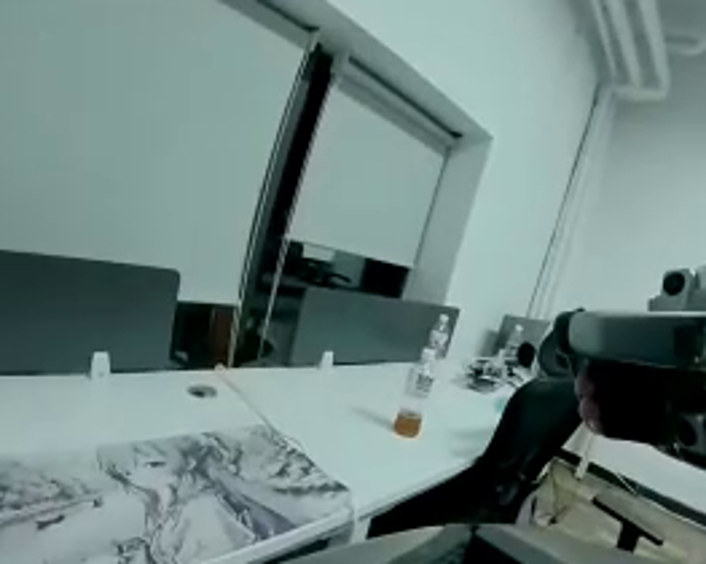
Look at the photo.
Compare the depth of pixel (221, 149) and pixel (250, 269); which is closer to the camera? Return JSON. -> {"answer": "pixel (221, 149)"}
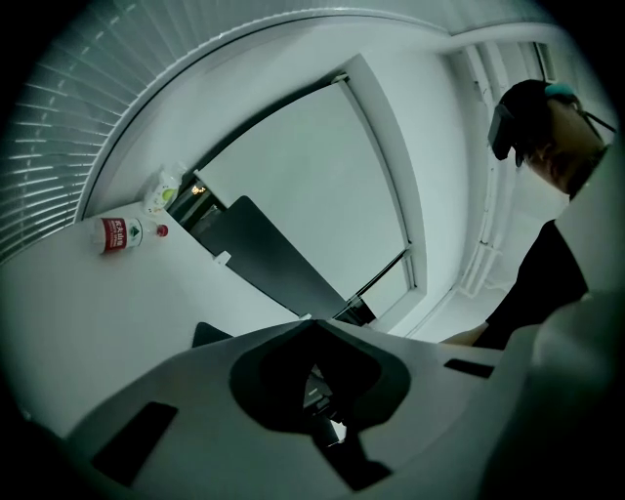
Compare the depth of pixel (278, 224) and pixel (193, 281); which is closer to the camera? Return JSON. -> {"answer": "pixel (193, 281)"}
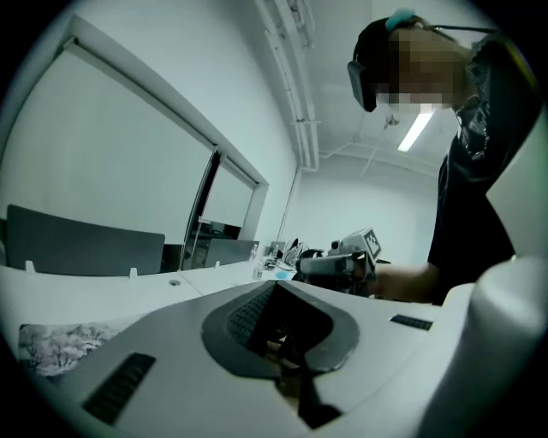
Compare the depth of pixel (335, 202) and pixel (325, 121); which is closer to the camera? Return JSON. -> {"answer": "pixel (325, 121)"}
